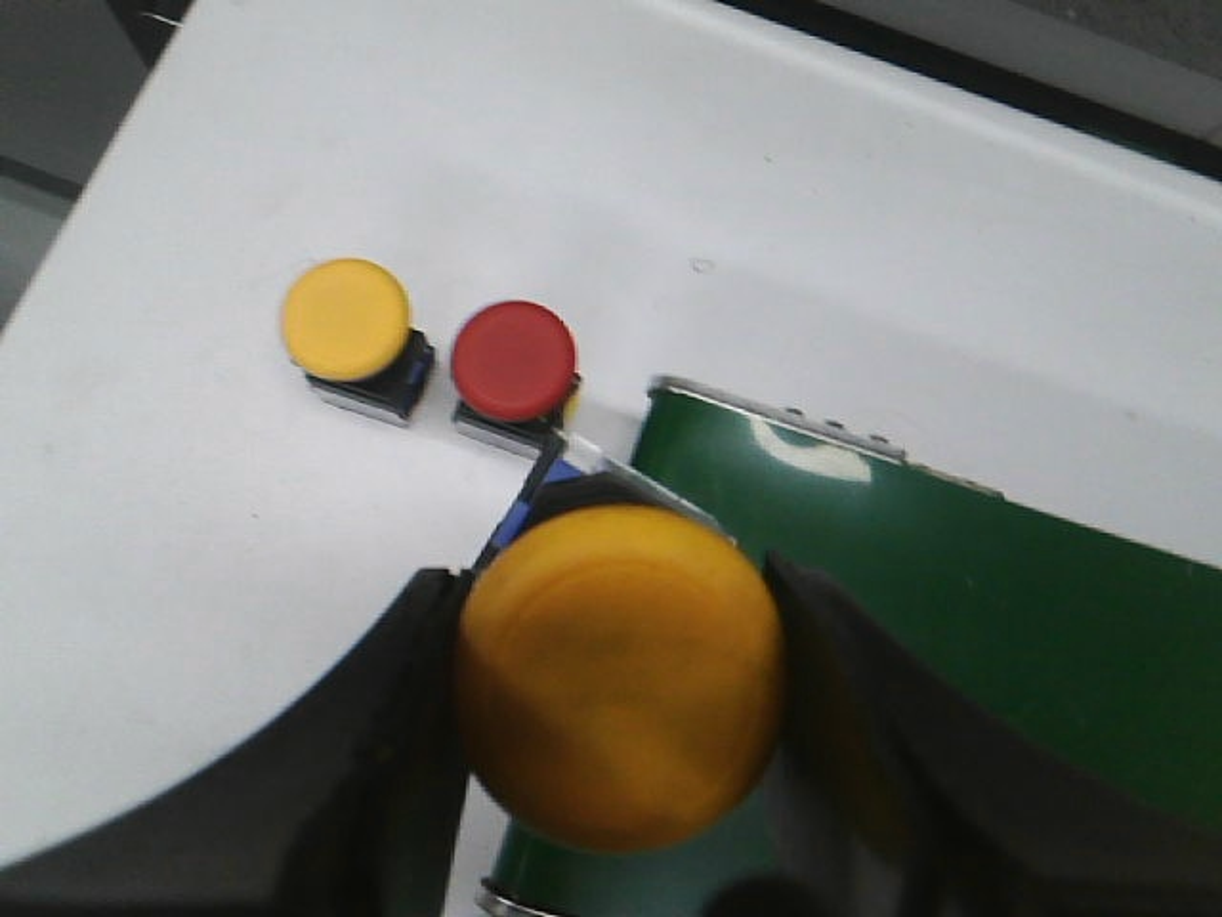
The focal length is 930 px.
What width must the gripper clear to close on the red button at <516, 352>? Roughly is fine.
37 mm
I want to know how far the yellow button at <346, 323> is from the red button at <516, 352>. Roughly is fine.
51 mm
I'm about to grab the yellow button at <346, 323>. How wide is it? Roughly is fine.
36 mm
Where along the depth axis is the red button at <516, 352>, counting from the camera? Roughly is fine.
280 mm
